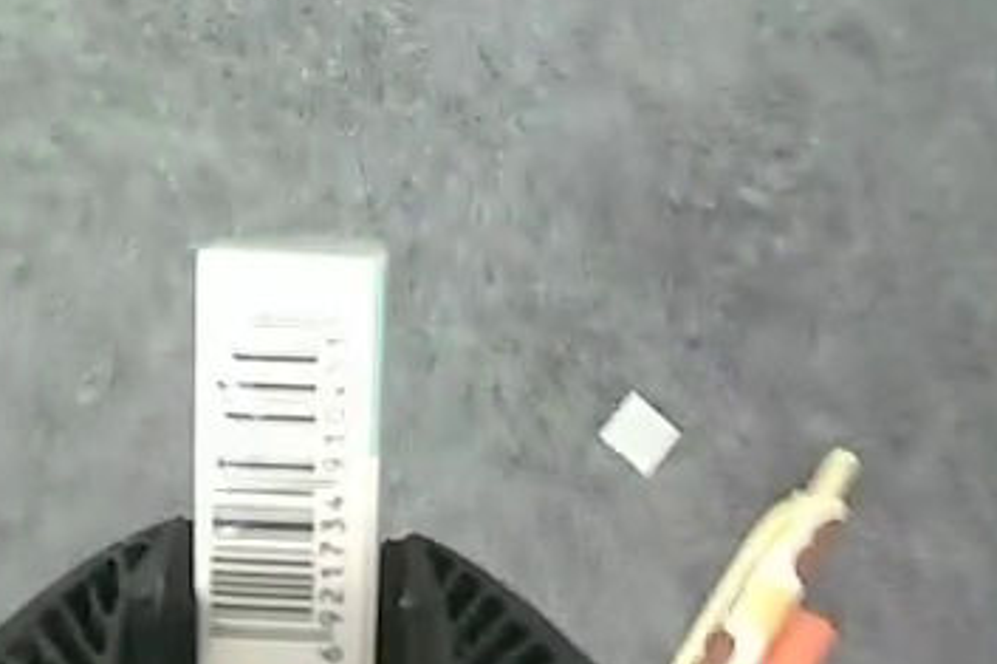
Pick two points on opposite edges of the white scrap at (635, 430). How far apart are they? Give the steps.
Actual span ≈ 1.4 cm
Edges: (613, 412), (668, 457)
Span in pixels = √((668 - 613)² + (457 - 412)²) = 71 px
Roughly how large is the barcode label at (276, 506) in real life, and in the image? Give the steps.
Actual span ≈ 3.2 cm
Edges: (272, 640), (284, 318)
Span in pixels = √((284 - 272)² + (640 - 318)²) = 322 px
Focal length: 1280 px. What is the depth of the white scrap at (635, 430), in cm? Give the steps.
Distance from the camera = focal length × actual span / span in pixels = 1280 × 1.4 / 71 = 25.2 cm
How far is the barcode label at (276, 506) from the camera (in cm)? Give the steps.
Distance from the camera = focal length × actual span / span in pixels = 1280 × 3.2 / 322 = 12.7 cm
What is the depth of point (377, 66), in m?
0.276
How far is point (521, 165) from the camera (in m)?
0.274
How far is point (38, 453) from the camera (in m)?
0.270
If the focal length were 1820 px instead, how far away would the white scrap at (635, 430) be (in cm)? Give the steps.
Distance from the camera = focal length × actual span / span in pixels = 1820 × 1.4 / 71 = 35.9 cm
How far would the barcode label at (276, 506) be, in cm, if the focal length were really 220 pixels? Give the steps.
Distance from the camera = focal length × actual span / span in pixels = 220 × 3.2 / 322 = 2.2 cm
